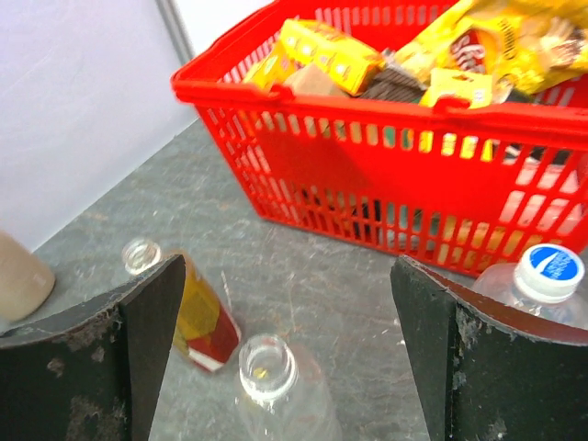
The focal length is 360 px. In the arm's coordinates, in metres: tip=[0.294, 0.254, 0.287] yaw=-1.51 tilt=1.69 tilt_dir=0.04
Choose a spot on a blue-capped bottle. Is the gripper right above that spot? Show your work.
Blue-capped bottle: pixel (542, 287)
Spot straight below the gripper: (326, 380)
Error right in the image ≈ 0.132 m
Error up in the image ≈ 0.023 m
Image right, in the arm's axes = (cos(yaw), sin(yaw)) = (cos(-1.51), sin(-1.51)) = (0.061, -0.998)
Image up, in the arm's axes = (-sin(yaw), cos(yaw)) = (0.998, 0.061)
Move = error right × image right + error up × image up = 0.132 × (0.061, -0.998) + 0.023 × (0.998, 0.061) = (0.031, -0.130) m
Goal = tip + move = (0.294, 0.254) + (0.031, -0.130) = (0.325, 0.124) m
Length of the move = √(0.031² + (-0.130)²) = 0.134 m
Lined up (within 0.02 m)? 0.134 ≥ 0.02, so no
